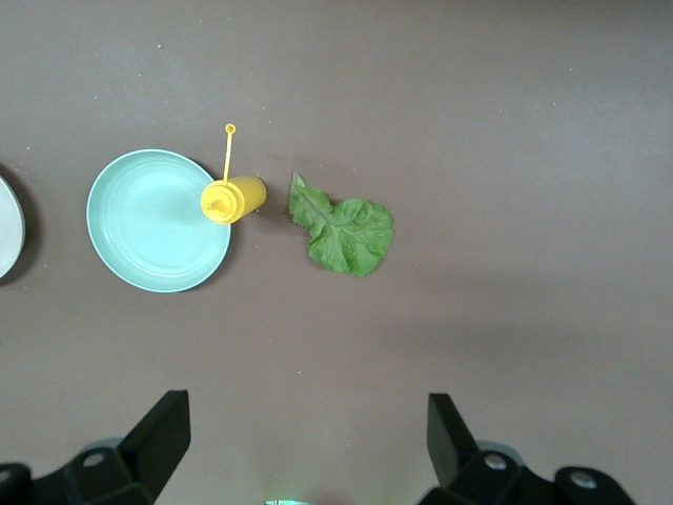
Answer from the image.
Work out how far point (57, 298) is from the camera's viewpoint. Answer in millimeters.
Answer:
609 mm.
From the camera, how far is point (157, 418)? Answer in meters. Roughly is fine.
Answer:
0.13 m.
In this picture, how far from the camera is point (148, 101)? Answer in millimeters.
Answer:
546 mm.
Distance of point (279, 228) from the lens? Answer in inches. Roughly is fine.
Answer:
23 in.
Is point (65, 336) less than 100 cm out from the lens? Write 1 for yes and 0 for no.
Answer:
1
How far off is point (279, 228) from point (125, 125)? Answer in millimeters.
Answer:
251 mm.
